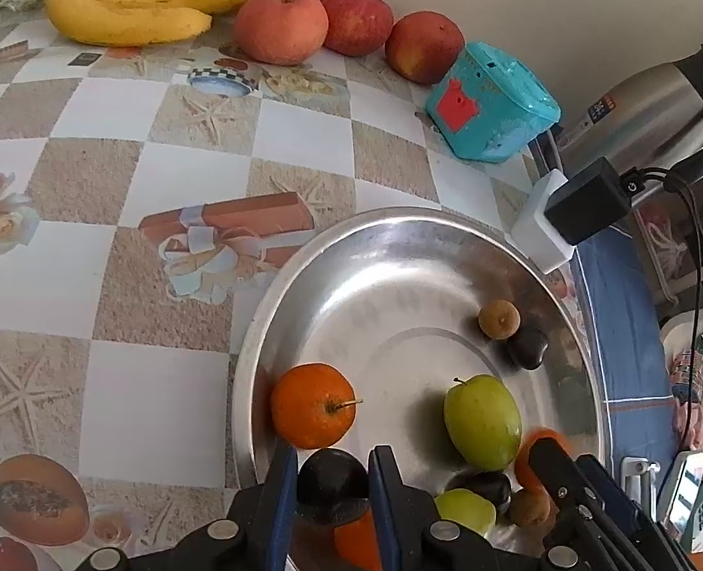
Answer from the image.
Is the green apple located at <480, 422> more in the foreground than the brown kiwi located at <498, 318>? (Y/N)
Y.

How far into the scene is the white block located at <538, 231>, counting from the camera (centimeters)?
Roughly 28.3 cm.

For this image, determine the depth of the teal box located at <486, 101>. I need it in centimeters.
Roughly 26.8 cm.

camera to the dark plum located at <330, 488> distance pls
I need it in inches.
Roughly 4.1 in.

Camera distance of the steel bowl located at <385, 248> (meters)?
Roughly 0.212 m.

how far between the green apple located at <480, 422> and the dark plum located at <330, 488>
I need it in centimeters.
Roughly 9.8 cm.

